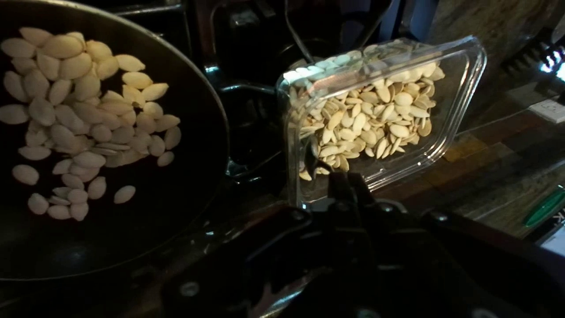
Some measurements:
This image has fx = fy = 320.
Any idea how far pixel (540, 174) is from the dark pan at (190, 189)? 505 millimeters
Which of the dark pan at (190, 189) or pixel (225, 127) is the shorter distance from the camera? Pixel (225, 127) is closer.
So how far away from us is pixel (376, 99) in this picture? It's about 300 millimeters away.
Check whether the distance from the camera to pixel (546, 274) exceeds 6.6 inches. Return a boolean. false
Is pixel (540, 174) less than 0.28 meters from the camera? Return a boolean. false
